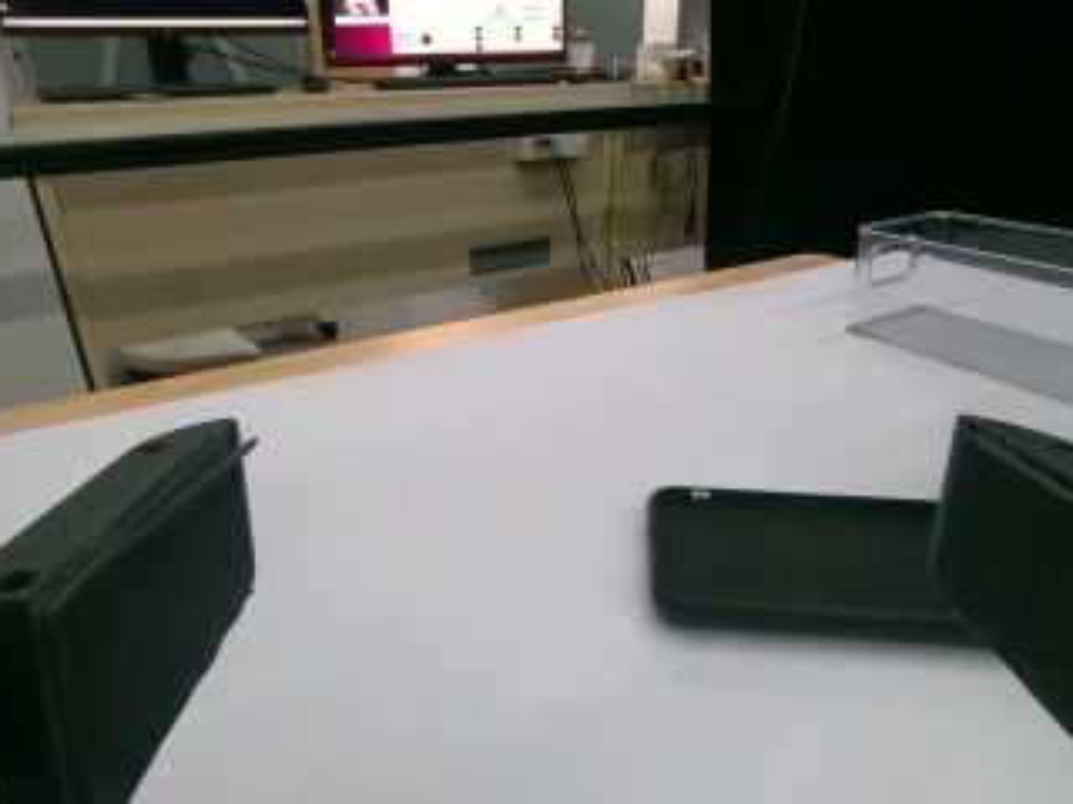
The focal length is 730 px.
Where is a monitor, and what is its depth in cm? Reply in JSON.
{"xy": [434, 35], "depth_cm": 178.3}
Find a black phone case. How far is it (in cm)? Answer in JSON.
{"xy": [772, 561], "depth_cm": 27.8}
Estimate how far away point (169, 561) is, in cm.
7.4
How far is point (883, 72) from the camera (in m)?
1.32
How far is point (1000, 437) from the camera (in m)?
0.08
